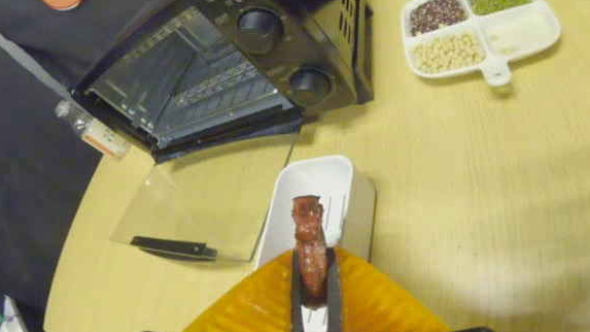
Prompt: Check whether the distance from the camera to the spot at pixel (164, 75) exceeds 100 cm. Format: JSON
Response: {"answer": false}

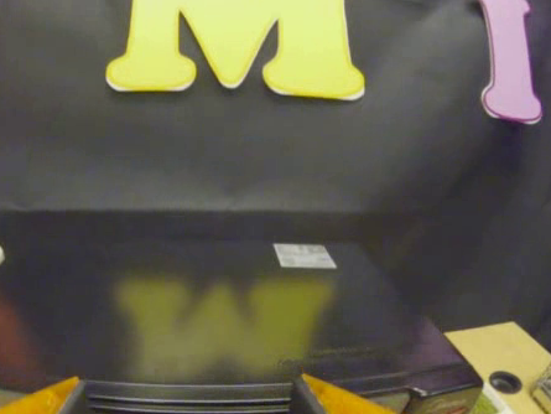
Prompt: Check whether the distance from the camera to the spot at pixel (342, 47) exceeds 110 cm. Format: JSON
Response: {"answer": false}

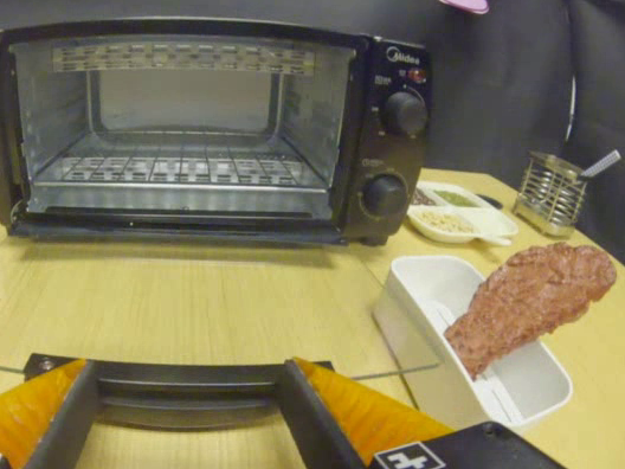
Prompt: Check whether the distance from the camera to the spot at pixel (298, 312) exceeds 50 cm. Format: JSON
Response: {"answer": false}

